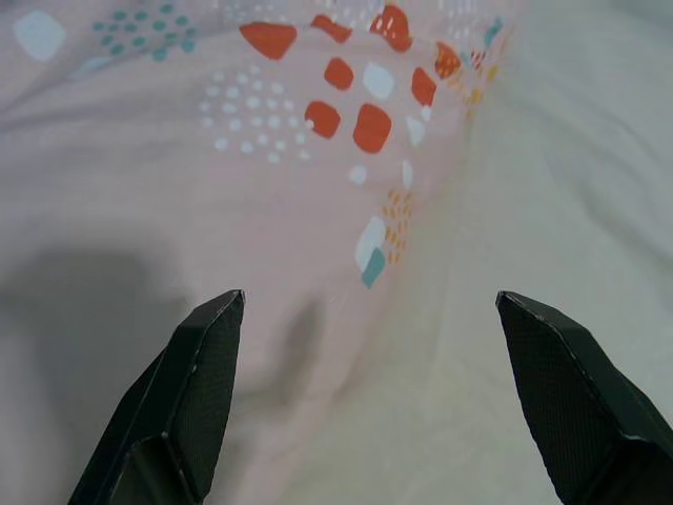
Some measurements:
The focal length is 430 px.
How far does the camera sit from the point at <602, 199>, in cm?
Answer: 44.8 centimetres
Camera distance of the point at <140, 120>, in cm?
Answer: 21.7 centimetres
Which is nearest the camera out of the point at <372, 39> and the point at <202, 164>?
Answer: the point at <202, 164>
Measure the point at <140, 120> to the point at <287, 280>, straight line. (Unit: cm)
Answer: 11.1 centimetres
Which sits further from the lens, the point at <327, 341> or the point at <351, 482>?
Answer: the point at <351, 482>
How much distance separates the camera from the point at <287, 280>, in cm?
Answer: 21.9 centimetres
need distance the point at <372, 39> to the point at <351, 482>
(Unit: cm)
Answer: 30.1 centimetres
